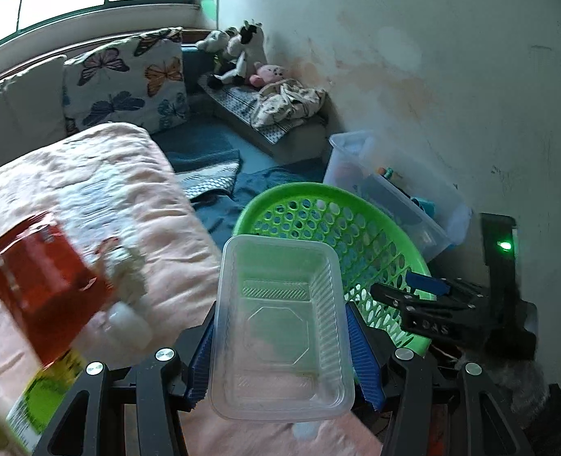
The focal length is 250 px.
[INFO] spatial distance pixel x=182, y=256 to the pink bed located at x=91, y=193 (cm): 16.7
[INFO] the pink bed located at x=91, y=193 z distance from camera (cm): 25.4
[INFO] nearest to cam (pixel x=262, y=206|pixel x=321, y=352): pixel x=321, y=352
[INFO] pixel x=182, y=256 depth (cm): 23.0
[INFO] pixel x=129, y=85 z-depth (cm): 75.7
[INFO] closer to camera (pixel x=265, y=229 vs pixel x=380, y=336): pixel x=380, y=336
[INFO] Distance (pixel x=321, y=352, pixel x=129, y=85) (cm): 110.8
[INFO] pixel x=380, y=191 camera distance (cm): 59.2
